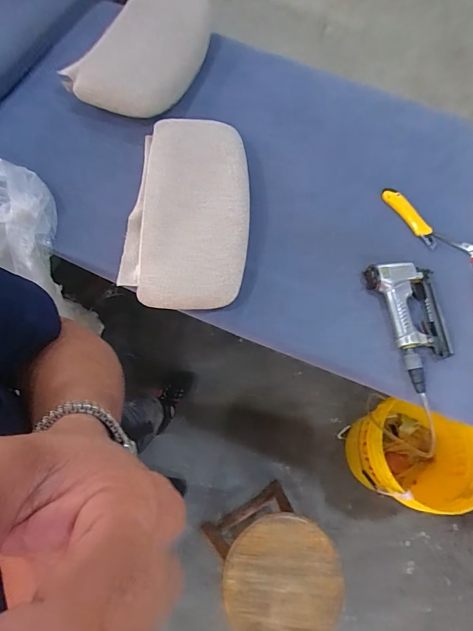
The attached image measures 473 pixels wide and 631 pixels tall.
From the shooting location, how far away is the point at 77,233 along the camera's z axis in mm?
824

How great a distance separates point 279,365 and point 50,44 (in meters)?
1.180

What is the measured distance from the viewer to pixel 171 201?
79.5cm

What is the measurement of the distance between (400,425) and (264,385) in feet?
1.625

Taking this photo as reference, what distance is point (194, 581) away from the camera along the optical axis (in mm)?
1232

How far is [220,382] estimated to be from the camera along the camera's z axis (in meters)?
1.501

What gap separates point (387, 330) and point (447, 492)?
0.778 metres

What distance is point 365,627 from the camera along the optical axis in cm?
125.0

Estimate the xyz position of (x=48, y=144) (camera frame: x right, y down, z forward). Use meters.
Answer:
(-0.436, -0.396, 0.898)

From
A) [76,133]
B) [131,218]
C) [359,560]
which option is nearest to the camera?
[131,218]

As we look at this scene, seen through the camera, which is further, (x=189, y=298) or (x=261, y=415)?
(x=261, y=415)

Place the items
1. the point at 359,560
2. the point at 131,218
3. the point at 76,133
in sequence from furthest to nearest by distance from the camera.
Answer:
the point at 359,560, the point at 76,133, the point at 131,218

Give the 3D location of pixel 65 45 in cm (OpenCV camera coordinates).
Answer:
(-39.0, -61.4, 88.2)

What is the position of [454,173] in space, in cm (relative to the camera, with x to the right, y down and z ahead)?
(55.4, -36.2, 98.7)

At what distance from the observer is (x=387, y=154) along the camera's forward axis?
1.019m

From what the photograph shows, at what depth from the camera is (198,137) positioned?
0.832 metres

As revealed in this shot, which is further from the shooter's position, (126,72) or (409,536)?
(409,536)

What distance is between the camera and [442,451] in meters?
1.242

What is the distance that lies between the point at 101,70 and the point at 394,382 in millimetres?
926

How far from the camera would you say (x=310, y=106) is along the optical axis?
3.219 ft

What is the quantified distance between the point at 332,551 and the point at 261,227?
75.0cm

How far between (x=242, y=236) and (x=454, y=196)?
593 mm

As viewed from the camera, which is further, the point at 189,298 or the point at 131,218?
the point at 131,218
